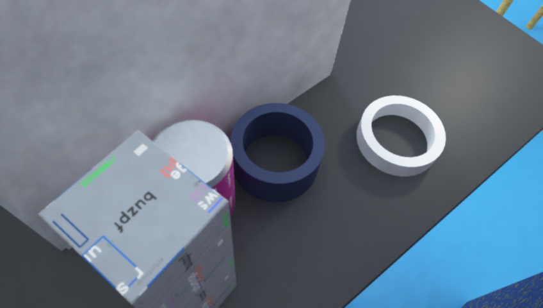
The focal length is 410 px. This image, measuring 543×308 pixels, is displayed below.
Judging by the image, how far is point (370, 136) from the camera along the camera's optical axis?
47.6 centimetres

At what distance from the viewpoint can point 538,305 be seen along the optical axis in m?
0.71

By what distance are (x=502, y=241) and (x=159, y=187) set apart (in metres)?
1.31

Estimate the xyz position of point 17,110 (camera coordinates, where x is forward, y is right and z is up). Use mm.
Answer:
(259, -161, 28)

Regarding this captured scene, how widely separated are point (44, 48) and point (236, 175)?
0.814 ft

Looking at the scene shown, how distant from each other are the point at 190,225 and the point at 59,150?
0.15 metres

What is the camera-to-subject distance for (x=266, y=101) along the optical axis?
48.0 centimetres

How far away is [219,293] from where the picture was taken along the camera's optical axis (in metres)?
0.36

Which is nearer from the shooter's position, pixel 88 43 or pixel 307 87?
pixel 88 43

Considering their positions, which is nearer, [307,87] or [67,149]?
[67,149]

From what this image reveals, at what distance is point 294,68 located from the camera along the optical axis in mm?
470

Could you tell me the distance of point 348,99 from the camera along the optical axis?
0.53 metres

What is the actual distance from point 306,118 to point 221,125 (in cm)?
9.4

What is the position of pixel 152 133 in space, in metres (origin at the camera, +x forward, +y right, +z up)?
(0.373, -0.109, 0.018)

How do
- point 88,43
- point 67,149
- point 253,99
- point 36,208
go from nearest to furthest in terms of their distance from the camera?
point 88,43 < point 67,149 < point 36,208 < point 253,99

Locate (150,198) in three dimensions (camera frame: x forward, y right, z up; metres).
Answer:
(0.223, -0.066, -0.024)

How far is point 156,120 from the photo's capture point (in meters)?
0.36

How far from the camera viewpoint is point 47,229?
1.205 feet

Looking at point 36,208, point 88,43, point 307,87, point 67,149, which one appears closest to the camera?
point 88,43

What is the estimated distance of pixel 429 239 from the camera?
124.3cm

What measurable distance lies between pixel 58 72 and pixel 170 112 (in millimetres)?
118

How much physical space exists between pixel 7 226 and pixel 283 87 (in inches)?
13.08
